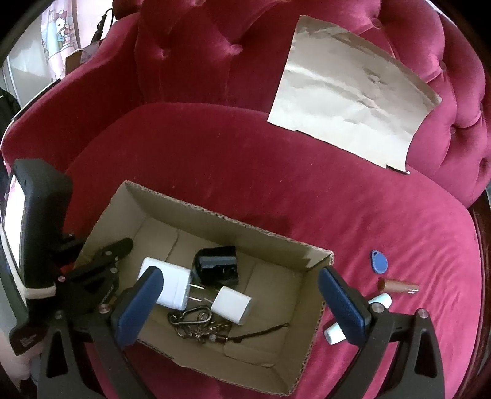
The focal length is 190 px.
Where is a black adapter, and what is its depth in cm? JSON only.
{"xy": [218, 267], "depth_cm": 16.0}
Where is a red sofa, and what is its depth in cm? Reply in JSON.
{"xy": [245, 172], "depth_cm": 26.1}
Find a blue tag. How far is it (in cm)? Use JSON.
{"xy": [380, 261], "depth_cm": 19.1}
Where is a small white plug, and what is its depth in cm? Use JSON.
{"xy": [233, 305], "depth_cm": 14.8}
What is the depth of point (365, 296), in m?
0.17
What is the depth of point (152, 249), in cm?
20.1
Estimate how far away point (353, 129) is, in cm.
29.4
